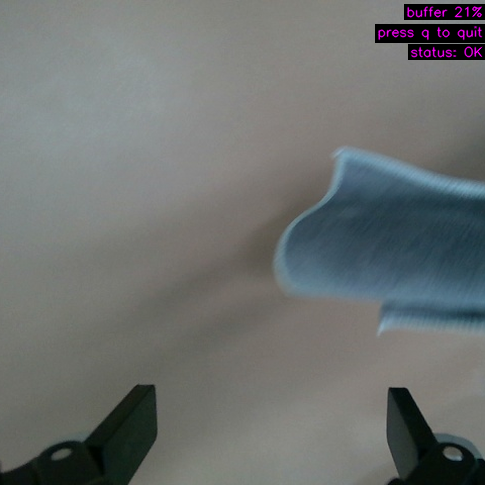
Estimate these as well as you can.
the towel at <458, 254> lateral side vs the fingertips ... right
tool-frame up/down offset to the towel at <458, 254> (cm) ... up: 4.4
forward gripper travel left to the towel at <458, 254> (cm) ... 14.5
